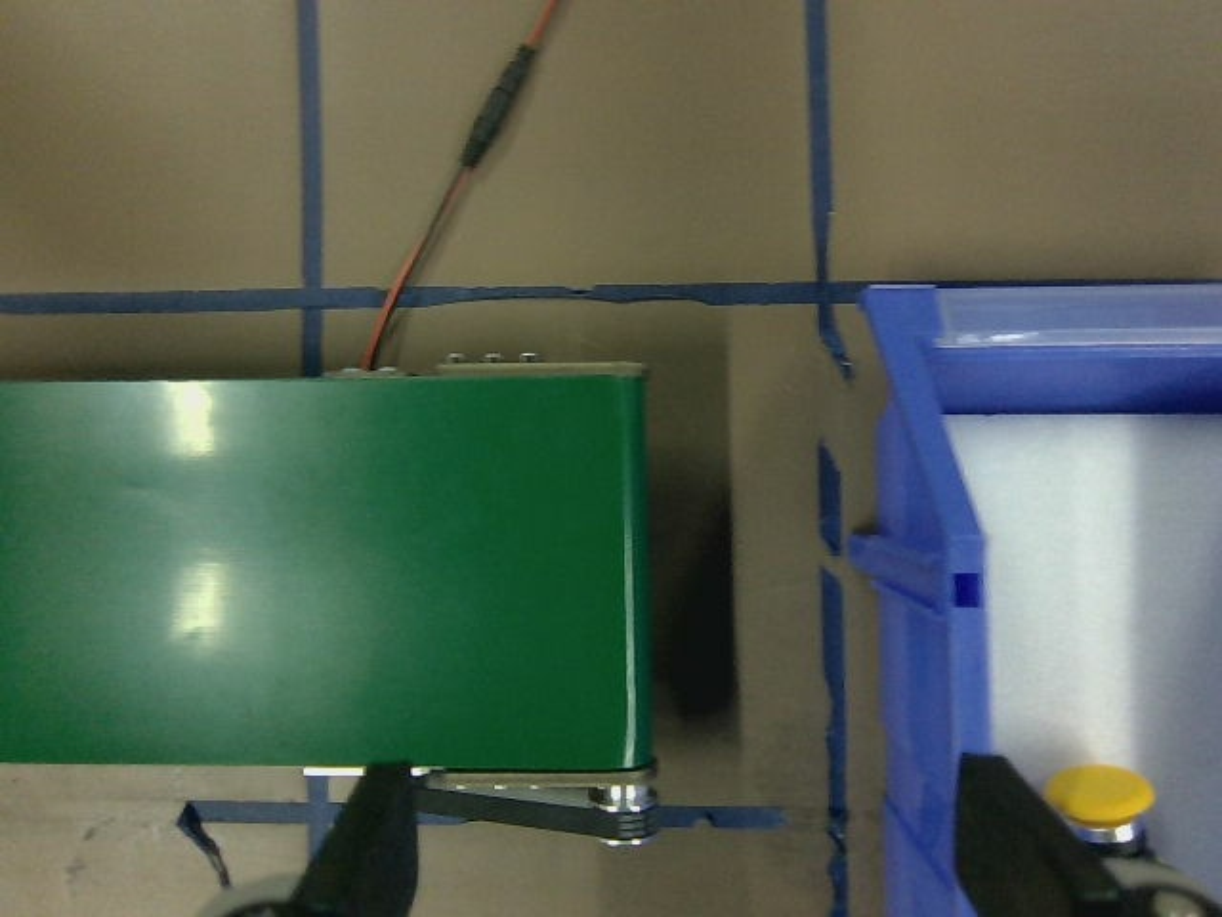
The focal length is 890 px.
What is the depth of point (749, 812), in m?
0.406
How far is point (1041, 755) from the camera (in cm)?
36.9
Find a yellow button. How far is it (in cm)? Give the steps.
Location: (1096, 793)
Edges: (1099, 765), (1099, 828)
Span in pixels = 828 − 765 = 63 px
True span ≈ 2.6 cm
Depth = focal length × true span ÷ span in pixels = 890 × 2.6 ÷ 63 = 36.7 cm
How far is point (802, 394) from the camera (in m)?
0.406
